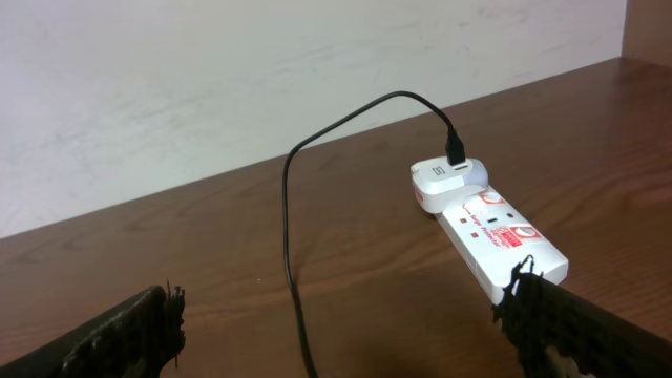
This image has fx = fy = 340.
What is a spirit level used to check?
whether a surface is level

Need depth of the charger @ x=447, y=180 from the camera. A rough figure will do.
Roughly 335 millimeters.

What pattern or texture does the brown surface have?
wood grain

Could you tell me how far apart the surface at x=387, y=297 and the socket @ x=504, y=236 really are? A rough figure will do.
That's roughly 115 millimeters.

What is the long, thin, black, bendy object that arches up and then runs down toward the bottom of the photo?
cable

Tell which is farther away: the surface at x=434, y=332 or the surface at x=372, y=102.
The surface at x=372, y=102 is the more distant one.

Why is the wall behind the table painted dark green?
The wall isn't dark green; it is a pale, whitish colour.

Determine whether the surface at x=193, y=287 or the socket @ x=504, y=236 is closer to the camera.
Should be the socket @ x=504, y=236.

